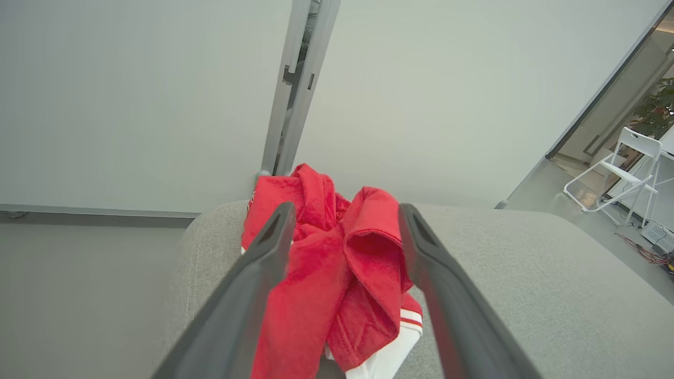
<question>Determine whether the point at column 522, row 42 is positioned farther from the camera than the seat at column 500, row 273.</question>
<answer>Yes.</answer>
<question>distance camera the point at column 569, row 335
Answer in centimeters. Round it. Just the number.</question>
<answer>38</answer>
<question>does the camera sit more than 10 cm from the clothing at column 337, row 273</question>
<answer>Yes.</answer>
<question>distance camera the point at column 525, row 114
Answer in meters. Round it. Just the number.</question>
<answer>0.81</answer>
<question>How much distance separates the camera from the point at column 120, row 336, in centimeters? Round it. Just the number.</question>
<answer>47</answer>
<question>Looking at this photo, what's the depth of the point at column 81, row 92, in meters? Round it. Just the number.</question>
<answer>0.45</answer>
